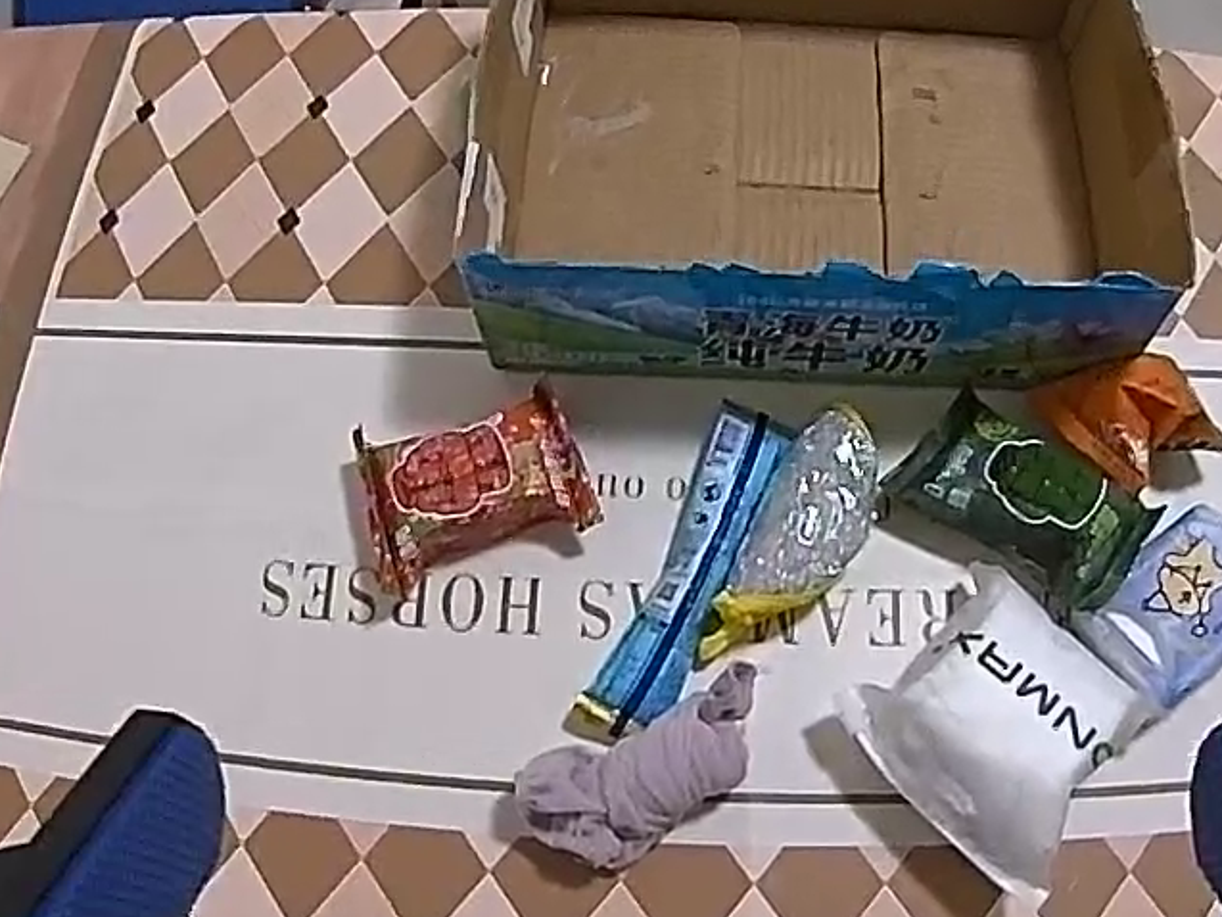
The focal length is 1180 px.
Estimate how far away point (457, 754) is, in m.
0.472
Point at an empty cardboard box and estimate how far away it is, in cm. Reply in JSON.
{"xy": [1140, 146], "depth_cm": 53.1}
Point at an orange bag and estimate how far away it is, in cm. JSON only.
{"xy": [1130, 415], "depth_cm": 50.2}
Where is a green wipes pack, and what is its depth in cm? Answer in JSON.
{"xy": [1019, 501], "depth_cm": 49.6}
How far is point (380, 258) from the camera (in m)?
0.579
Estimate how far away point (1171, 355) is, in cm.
56.8
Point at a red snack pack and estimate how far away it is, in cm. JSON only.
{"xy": [478, 486], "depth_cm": 49.3}
